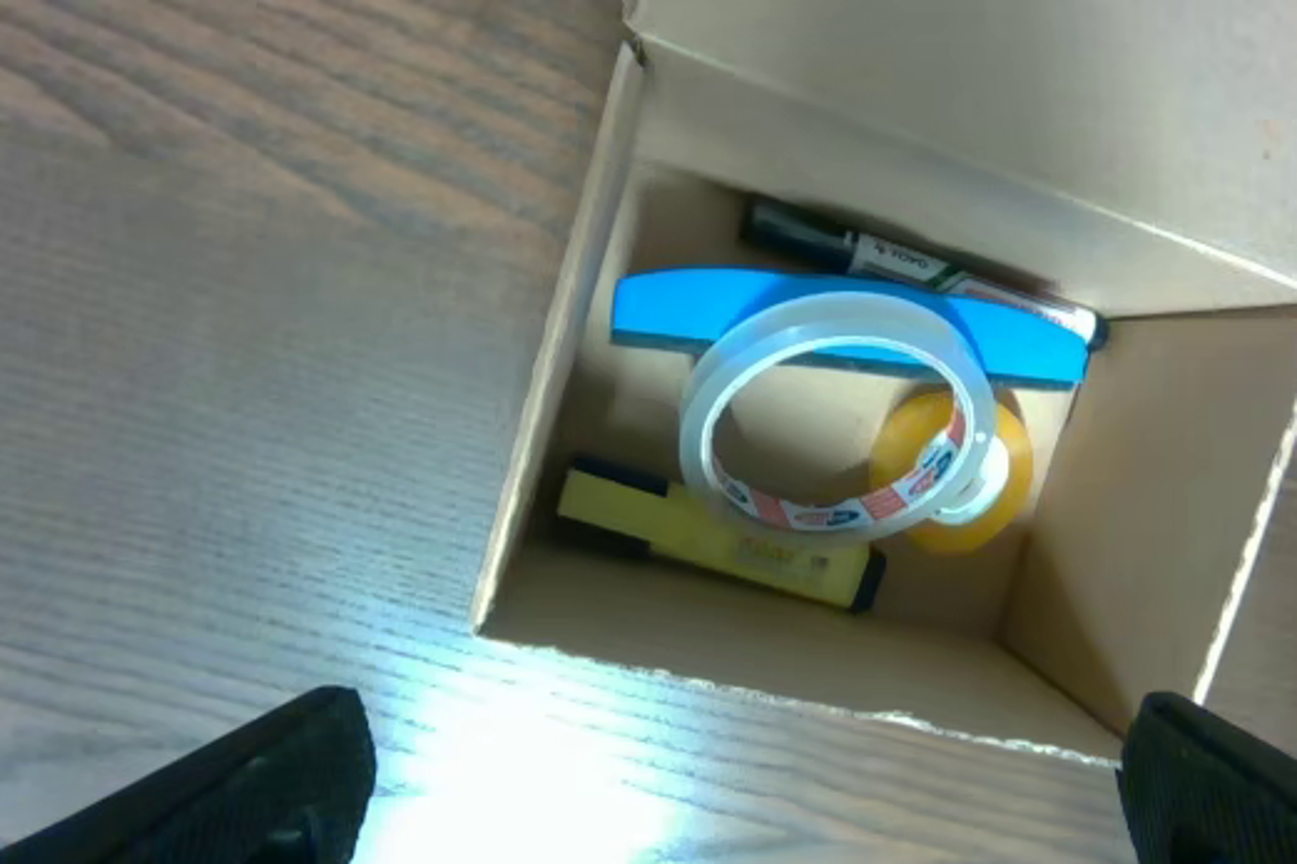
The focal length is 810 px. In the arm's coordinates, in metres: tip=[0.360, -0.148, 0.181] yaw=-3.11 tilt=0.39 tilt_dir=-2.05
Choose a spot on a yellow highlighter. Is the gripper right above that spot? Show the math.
Yellow highlighter: at (631, 511)
Where the gripper would land: (631, 491)
Error right in the image ≈ 0.000 m
Error up in the image ≈ -0.007 m
Image right, in the arm's axes = (cos(yaw), sin(yaw)) = (cos(-3.11), sin(-3.11)) = (-1.000, -0.032)
Image up, in the arm's axes = (-sin(yaw), cos(yaw)) = (0.032, -1.000)
Move = error right × image right + error up × image up = 0.000 × (-1.000, -0.032) + (-0.007) × (0.032, -1.000) = (0.000, 0.007) m
New position = tip + move = (0.360, -0.148) + (0.000, 0.007) = (0.360, -0.141) m
Length of the move = √(0.000² + 0.007²) = 0.007 m
Lined up (within 0.02 m)? 0.007 < 0.02, so yes
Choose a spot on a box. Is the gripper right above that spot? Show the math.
Box: at (1223, 160)
Where the gripper would land: (631, 491)
Error right in the image ≈ 0.140 m
Error up in the image ≈ 0.094 m
Image right, in the arm's axes = (cos(yaw), sin(yaw)) = (cos(-3.11), sin(-3.11)) = (-1.000, -0.032)
Image up, in the arm's axes = (-sin(yaw), cos(yaw)) = (0.032, -1.000)
Move = error right × image right + error up × image up = 0.140 × (-1.000, -0.032) + 0.094 × (0.032, -1.000) = (-0.137, -0.098) m
New position = tip + move = (0.360, -0.148) + (-0.137, -0.098) = (0.223, -0.246) m
Length of the move = √((-0.137)² + (-0.098)²) = 0.168 m
Lined up (within 0.02 m)? 0.168 ≥ 0.02, so no
